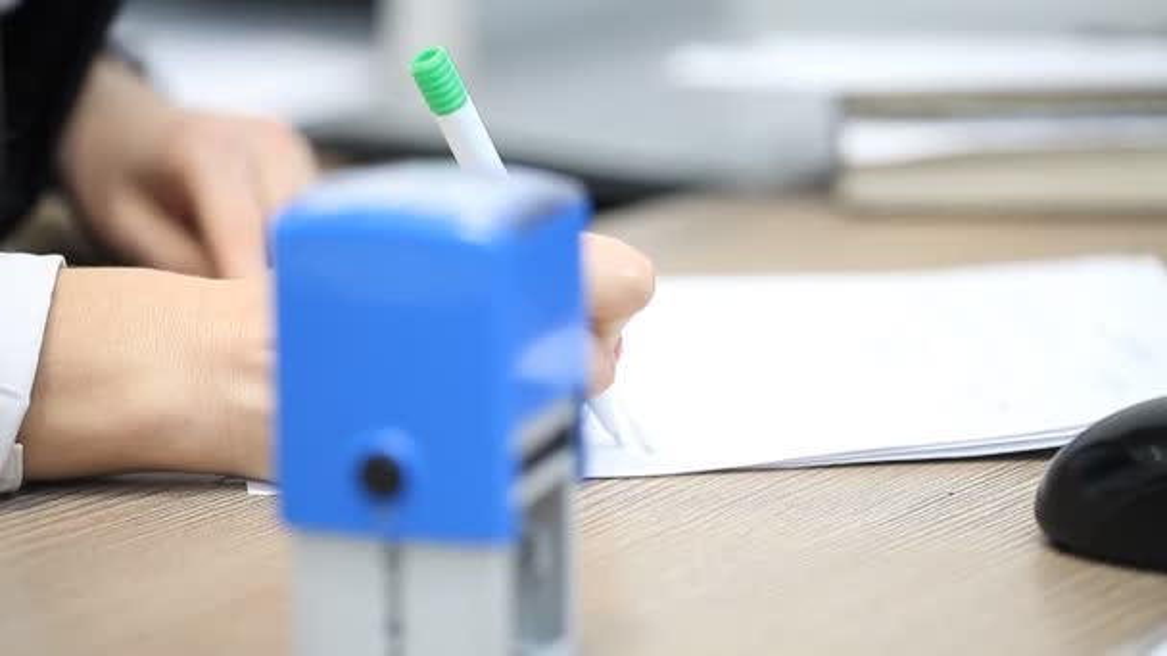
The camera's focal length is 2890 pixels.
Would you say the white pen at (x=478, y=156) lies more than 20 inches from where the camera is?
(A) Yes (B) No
A
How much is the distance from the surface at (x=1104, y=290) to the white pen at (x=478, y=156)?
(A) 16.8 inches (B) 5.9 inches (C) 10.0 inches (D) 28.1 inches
A
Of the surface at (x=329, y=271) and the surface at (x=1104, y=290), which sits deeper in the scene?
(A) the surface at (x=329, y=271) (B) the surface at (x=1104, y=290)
B
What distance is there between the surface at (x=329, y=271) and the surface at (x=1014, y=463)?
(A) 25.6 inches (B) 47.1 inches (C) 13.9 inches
C
